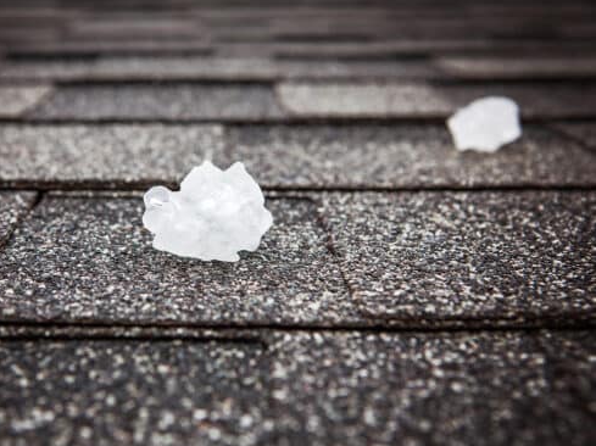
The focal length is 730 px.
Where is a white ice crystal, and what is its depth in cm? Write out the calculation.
Position in the image: (209, 215)
Opposite edges: (143, 221), (265, 207)
Span in pixels = sqrt((265 - 143)**2 + (221 - 207)**2) = 123 px
Physical span ~ 5.0 cm
Depth = focal length * physical span / span in pixels = 730 * 5.0 / 123 = 29.7 cm
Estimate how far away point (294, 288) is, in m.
0.279
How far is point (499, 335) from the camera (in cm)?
25.5
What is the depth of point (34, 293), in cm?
27.6
